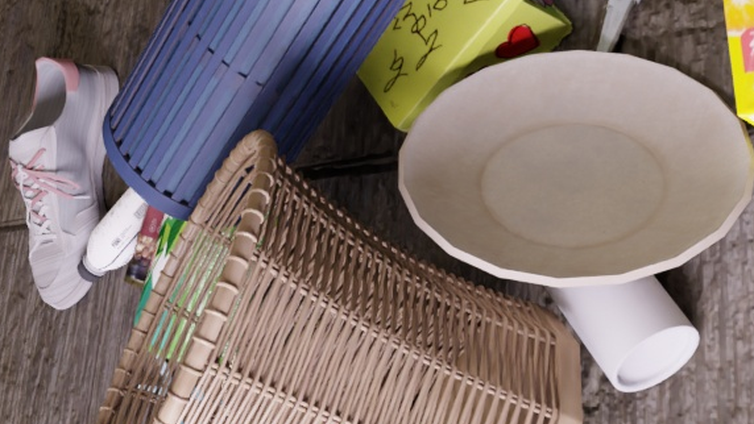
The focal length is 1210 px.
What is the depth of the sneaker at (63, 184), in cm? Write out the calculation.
Edges: (69, 60), (42, 301)
Actual size parallel to the image plane: about 22.1 cm
Size in pixels = sqrt((69 - 42)^2 + (301 - 60)^2) = 243 px
Depth = focal length * actual size / size in pixels = 1210 * 22.1 / 243 = 110.0 cm
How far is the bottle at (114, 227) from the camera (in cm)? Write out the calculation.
Edges: (144, 200), (89, 273)
Actual size parallel to the image plane: about 7.8 cm
Size in pixels = sqrt((144 - 89)^2 + (273 - 200)^2) = 91 px
Depth = focal length * actual size / size in pixels = 1210 * 7.8 / 91 = 103.7 cm
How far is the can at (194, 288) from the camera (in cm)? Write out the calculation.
Edges: (226, 229), (161, 371)
Actual size parallel to the image plane: about 11.7 cm
Size in pixels = sqrt((226 - 161)^2 + (371 - 229)^2) = 156 px
Depth = focal length * actual size / size in pixels = 1210 * 11.7 / 156 = 90.8 cm
